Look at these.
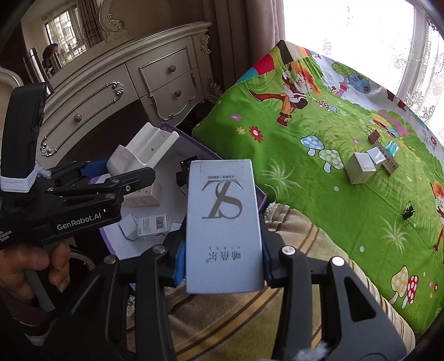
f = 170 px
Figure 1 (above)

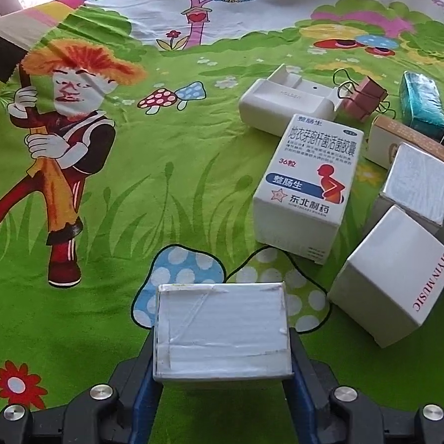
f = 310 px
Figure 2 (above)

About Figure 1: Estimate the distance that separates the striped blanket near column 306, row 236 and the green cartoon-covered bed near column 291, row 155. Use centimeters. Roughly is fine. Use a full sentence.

The green cartoon-covered bed near column 291, row 155 lies at a distance from the striped blanket near column 306, row 236 of about 16 cm.

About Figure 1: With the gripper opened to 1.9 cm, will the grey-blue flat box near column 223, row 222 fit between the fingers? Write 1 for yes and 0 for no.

0

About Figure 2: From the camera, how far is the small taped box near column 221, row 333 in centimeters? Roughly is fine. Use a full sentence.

The picture puts the small taped box near column 221, row 333 at a depth of 9 cm.

